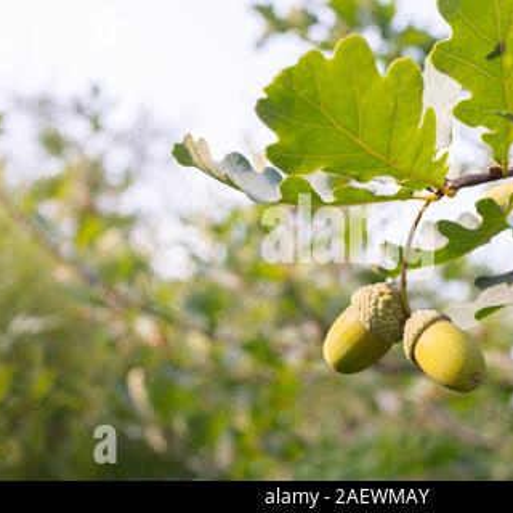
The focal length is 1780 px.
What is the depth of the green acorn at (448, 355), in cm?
45.7
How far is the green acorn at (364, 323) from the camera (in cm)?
47.1
